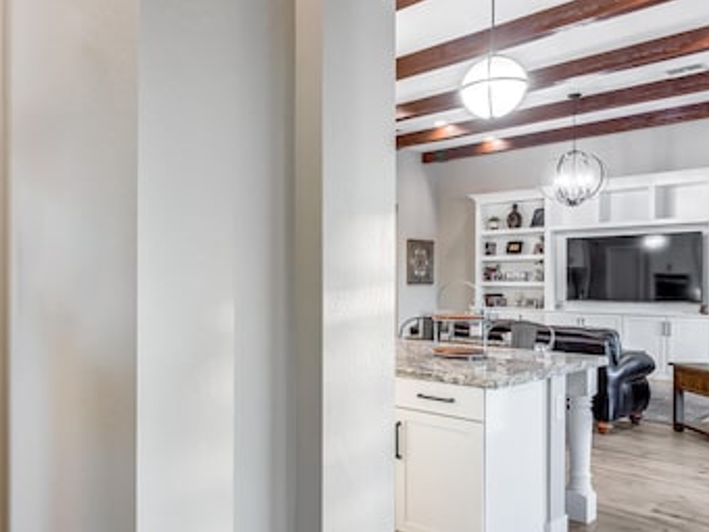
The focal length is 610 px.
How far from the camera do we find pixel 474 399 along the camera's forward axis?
2.80 meters

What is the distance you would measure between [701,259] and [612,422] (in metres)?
3.77

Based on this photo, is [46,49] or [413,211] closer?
[46,49]

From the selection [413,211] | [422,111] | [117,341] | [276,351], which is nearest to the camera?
[117,341]

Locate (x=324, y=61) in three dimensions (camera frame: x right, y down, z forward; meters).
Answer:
(-0.09, -0.52, 1.58)

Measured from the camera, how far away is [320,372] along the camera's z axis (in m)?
1.58

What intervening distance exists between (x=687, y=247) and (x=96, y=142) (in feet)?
28.8

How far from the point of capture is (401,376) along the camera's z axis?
3020 mm

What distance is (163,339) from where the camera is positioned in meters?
1.31

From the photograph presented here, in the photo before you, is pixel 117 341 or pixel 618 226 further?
pixel 618 226

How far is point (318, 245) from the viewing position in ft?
5.22

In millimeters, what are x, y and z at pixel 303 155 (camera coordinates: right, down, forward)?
(-144, -291, 1616)

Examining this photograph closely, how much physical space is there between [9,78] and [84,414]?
1.13m

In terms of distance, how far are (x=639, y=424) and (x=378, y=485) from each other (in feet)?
16.3

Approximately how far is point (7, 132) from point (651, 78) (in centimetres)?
718

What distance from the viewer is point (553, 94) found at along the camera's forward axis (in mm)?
7800

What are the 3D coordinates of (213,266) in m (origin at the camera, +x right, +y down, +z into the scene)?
(-0.34, 0.00, 1.44)

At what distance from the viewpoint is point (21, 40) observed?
1.72 m

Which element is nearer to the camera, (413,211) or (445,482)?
(445,482)

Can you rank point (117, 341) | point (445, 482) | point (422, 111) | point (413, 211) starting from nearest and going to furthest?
point (117, 341) < point (445, 482) < point (422, 111) < point (413, 211)

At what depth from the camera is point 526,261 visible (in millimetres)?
10405

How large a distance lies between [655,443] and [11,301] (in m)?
5.19

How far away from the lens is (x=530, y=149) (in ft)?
33.7
